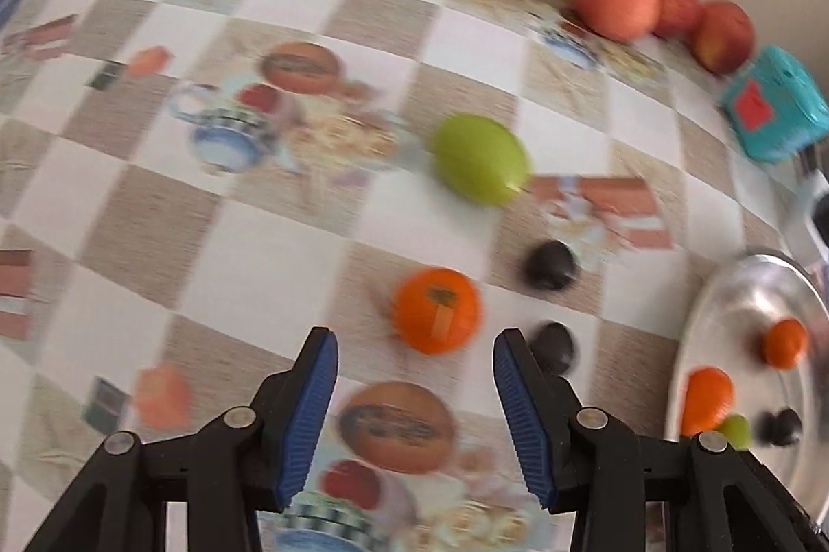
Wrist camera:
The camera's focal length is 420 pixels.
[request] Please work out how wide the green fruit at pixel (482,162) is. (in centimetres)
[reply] It measures about 4.8 cm.
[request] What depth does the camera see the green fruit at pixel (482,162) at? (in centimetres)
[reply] Around 18.8 cm.
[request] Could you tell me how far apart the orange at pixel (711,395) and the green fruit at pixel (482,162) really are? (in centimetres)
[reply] Around 16.6 cm.
